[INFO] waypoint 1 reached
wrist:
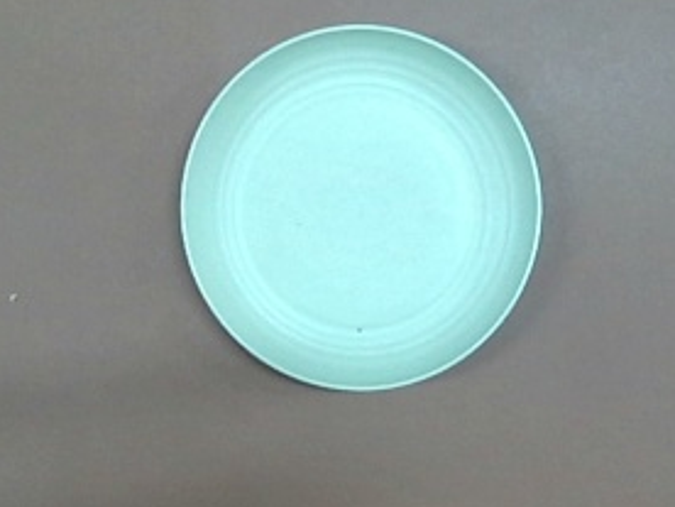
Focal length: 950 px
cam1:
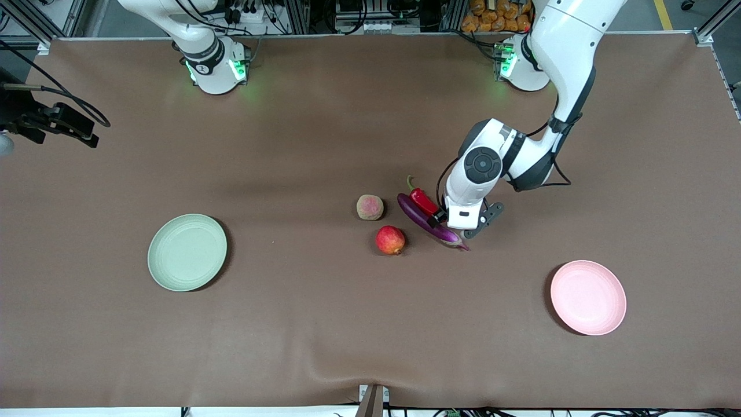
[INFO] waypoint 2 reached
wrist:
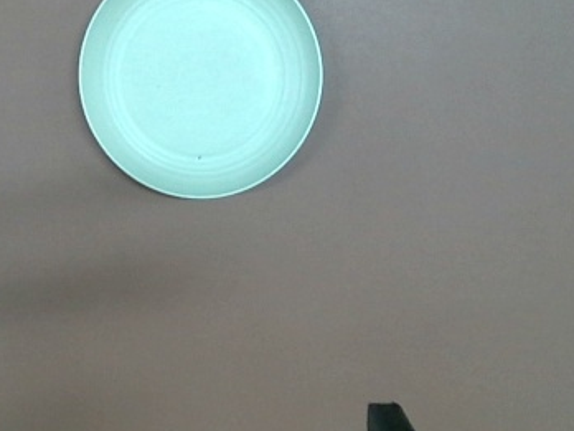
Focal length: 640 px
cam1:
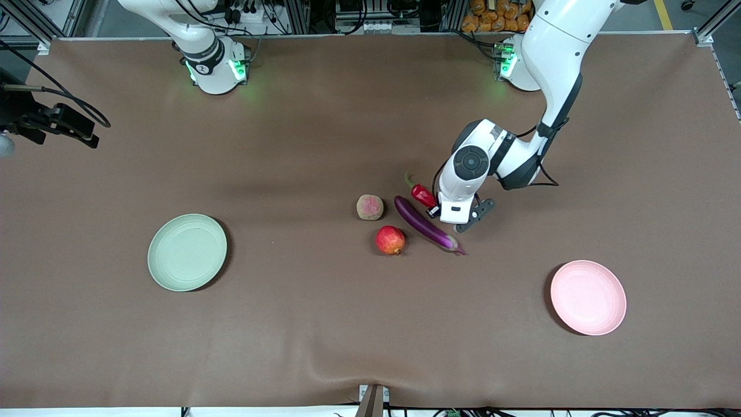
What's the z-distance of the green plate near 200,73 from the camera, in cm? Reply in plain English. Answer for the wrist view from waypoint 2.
The photo places the green plate near 200,73 at a depth of 59.4cm.
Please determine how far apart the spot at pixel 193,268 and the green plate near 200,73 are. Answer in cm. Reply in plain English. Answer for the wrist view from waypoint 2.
As the crow flies, the spot at pixel 193,268 to the green plate near 200,73 is 19.2cm.
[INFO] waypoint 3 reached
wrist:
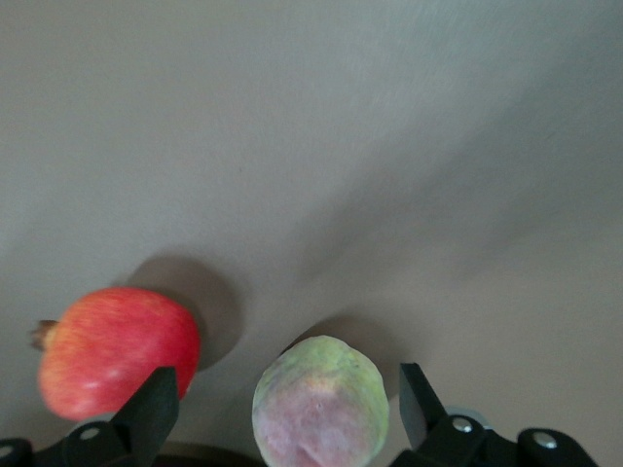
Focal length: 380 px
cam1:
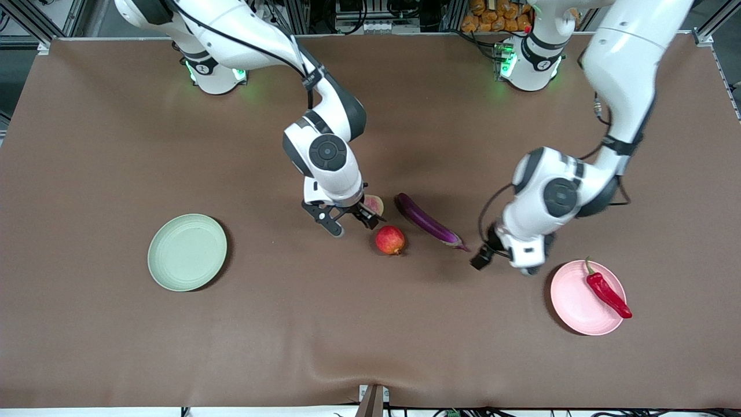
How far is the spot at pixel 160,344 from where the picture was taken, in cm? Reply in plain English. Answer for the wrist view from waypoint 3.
The range from the camera to the spot at pixel 160,344 is 19.2cm.
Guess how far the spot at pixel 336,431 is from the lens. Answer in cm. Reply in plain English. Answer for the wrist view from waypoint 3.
From where the picture was taken, the spot at pixel 336,431 is about 17.1cm away.
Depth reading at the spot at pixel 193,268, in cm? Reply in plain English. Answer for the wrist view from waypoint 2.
The estimated depth of the spot at pixel 193,268 from the camera is 63.6cm.
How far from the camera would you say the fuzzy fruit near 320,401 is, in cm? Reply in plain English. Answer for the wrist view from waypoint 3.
Seen from the camera, the fuzzy fruit near 320,401 lies at a depth of 17.5cm.
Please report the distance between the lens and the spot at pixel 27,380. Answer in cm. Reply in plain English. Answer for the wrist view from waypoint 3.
The depth of the spot at pixel 27,380 is 25.8cm.
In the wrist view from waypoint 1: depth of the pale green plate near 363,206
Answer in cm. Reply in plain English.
From the lens, the pale green plate near 363,206 is about 61.4cm away.
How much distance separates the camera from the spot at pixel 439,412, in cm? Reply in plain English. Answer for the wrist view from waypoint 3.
The photo places the spot at pixel 439,412 at a depth of 11.4cm.
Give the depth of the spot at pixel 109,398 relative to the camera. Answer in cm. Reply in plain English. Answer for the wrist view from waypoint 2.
From the lens, the spot at pixel 109,398 is about 65.4cm away.
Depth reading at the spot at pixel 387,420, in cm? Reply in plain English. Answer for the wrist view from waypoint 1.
The depth of the spot at pixel 387,420 is 62.2cm.
